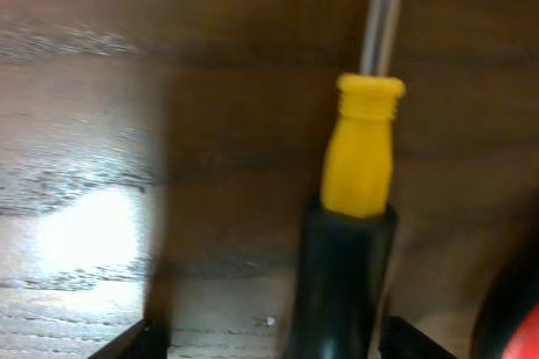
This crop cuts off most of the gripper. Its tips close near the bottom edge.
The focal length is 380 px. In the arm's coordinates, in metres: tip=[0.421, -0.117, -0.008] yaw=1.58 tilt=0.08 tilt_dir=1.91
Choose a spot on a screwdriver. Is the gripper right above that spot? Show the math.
Screwdriver: at (351, 215)
Spot straight below the gripper: (263, 340)
Offset right in the picture ~ 0.014 m
Offset up in the picture ~ 0.041 m
Picture right, in the arm's axes = (cos(yaw), sin(yaw)) = (cos(1.58), sin(1.58)) = (-0.009, 1.000)
Picture up, in the arm's axes = (-sin(yaw), cos(yaw)) = (-1.000, -0.009)
Move = offset right * picture right + offset up * picture up = 0.014 * (-0.009, 1.000) + 0.041 * (-1.000, -0.009) = (-0.041, 0.014) m
New position = tip + move = (0.421, -0.117) + (-0.041, 0.014) = (0.380, -0.103) m
Length of the move = sqrt((-0.041)**2 + 0.014**2) = 0.043 m
Lined up (within 0.02 m)? 0.043 >= 0.02, so no
